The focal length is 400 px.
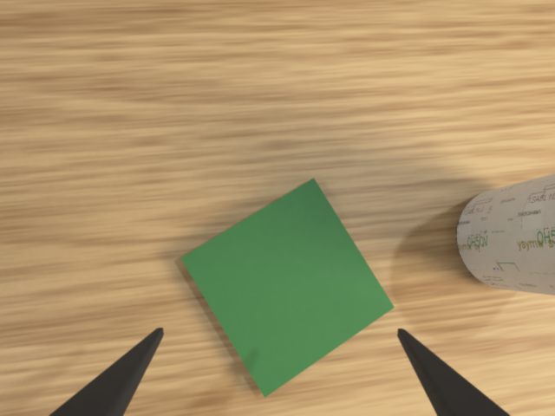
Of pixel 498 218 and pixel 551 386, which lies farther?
pixel 551 386

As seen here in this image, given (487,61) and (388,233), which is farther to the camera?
(487,61)

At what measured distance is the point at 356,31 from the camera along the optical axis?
0.900ft

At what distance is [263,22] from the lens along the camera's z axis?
0.267 metres

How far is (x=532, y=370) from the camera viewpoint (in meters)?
0.260

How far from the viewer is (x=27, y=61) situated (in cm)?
24.5

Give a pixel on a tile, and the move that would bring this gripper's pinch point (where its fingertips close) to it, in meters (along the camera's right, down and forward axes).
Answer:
(287,285), offset (0.005, 0.000, 0.090)

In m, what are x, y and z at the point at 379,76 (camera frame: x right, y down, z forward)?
(0.069, -0.089, 0.272)

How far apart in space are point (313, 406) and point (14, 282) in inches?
7.42

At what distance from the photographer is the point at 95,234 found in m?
0.237

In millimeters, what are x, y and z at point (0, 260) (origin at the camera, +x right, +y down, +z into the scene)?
(-159, 30, 229)

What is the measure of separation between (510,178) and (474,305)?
0.297ft

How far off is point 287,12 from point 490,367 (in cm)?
26.7

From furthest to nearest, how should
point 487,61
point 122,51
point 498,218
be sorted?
point 487,61
point 122,51
point 498,218

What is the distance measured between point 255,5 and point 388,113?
11.5cm

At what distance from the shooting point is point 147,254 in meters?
0.240

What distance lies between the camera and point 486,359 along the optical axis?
0.257m

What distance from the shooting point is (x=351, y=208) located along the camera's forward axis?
0.258 metres
